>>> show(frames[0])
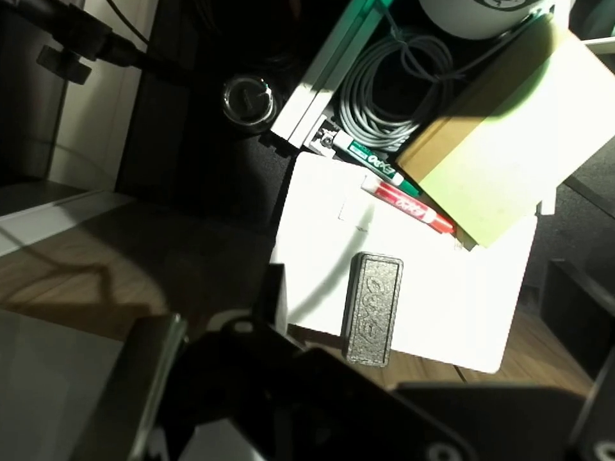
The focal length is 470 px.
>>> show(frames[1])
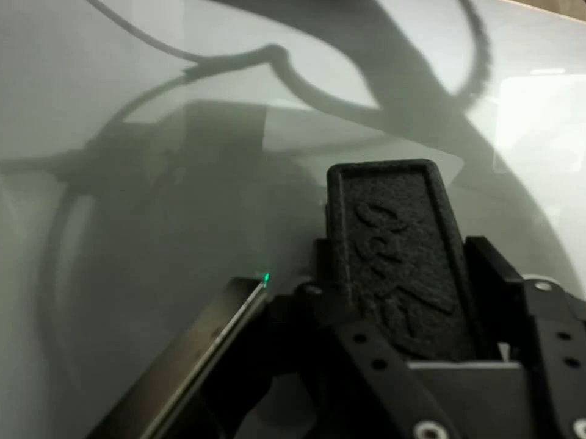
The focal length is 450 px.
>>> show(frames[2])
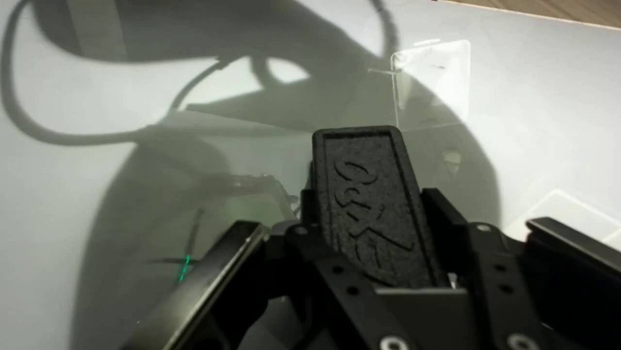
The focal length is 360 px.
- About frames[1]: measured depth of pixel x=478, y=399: 8.4 cm
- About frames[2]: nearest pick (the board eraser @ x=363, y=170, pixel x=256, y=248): pixel x=256, y=248
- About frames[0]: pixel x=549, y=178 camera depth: 51.5 cm
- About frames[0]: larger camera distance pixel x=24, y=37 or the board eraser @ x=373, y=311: pixel x=24, y=37
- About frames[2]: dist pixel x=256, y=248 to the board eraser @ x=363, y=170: 7.9 cm
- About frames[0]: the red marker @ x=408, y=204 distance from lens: 55.4 cm
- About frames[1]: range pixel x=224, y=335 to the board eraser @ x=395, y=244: 7.7 cm
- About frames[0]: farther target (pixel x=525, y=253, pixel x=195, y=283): pixel x=195, y=283
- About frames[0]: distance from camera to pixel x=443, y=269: 55.8 cm
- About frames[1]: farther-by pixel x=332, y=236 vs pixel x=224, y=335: 5.9 cm
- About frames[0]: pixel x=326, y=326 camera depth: 55.9 cm
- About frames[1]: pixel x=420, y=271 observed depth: 14.8 cm
